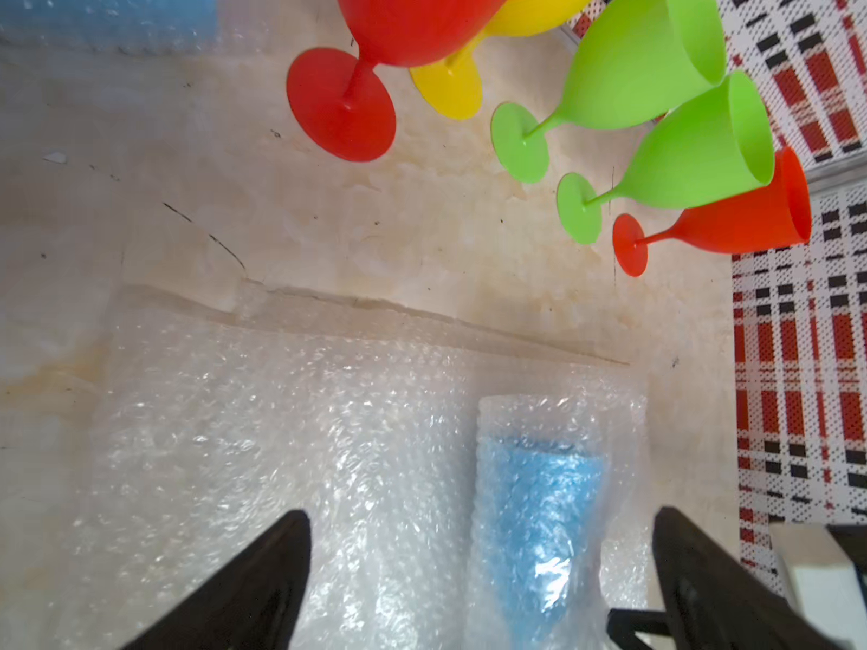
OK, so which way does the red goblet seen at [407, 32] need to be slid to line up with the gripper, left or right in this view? right
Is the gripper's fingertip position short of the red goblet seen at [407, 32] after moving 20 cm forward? no
